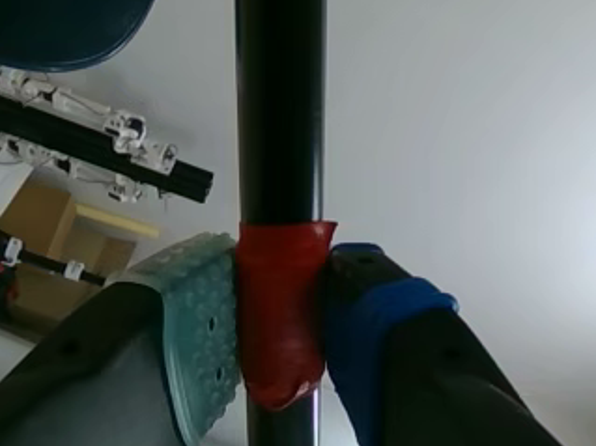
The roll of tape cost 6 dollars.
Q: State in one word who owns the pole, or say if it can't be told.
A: Unknown
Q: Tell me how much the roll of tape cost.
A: The roll of tape cost 6 dollars.
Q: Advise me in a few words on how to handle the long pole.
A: Grip it firmly and keep it steady.
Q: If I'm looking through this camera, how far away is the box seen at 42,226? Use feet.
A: 7.5 ft.
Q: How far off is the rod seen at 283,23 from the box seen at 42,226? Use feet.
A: 7.6 ft.
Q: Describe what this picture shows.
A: A gripper with a teal pad on one finger and a blue band on the other holds a black pole at a section wrapped in red, with a pale surface and some white and black equipment in the background.
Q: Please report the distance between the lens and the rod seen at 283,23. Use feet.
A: 0.3 ft.
